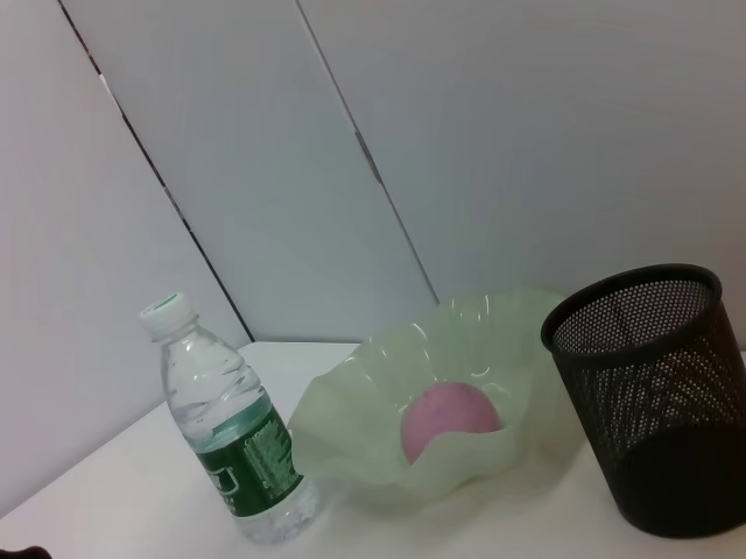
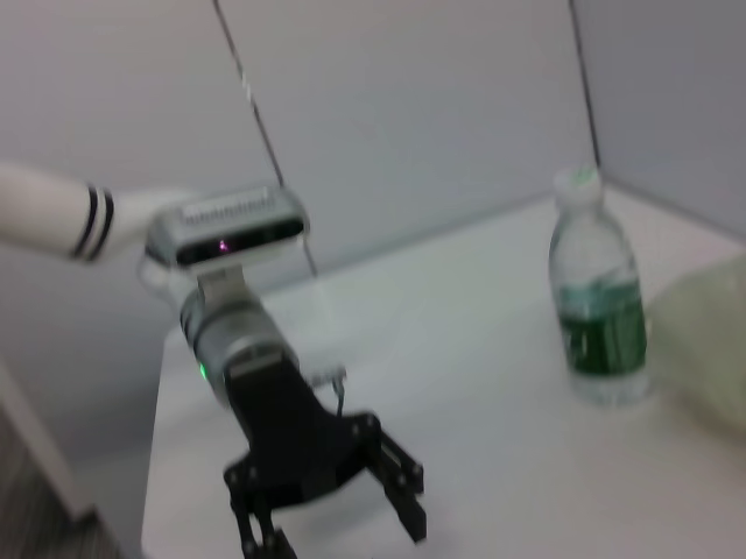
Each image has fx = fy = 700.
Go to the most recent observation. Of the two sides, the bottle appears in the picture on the right.
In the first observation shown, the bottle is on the left.
